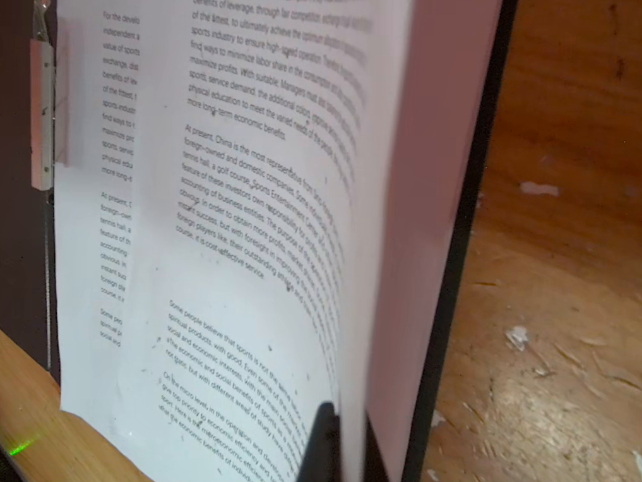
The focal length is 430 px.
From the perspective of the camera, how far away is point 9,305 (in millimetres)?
334

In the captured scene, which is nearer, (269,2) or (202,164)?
(269,2)

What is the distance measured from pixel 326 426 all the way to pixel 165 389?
6.85 inches

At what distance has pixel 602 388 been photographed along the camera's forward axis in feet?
0.396

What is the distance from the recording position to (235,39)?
160mm

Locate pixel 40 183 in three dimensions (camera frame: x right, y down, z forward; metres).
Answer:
(-0.150, -0.030, 0.234)

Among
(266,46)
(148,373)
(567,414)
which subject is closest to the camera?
(567,414)

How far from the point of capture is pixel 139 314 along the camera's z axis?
23.6 cm

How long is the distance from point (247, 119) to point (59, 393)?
257 mm

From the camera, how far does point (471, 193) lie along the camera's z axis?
0.418 ft

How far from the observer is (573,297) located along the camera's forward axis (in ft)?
0.390

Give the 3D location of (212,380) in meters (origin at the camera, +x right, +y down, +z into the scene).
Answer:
(-0.050, 0.060, 0.214)

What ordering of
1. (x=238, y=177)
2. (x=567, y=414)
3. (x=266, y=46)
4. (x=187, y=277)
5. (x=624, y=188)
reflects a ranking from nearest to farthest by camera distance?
1. (x=624, y=188)
2. (x=567, y=414)
3. (x=266, y=46)
4. (x=238, y=177)
5. (x=187, y=277)

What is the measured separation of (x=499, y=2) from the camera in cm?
10.9

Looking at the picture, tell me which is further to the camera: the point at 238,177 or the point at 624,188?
the point at 238,177

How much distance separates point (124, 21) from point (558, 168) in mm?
193

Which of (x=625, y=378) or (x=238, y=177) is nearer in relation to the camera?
(x=625, y=378)

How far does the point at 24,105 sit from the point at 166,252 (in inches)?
5.77

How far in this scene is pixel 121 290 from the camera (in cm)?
24.0

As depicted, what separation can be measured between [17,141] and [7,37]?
2.37 inches

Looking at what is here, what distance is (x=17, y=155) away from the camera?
282 millimetres

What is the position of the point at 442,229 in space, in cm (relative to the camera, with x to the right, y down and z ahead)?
(3.9, -0.4, 13.4)

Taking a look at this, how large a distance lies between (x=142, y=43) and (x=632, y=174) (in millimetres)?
195
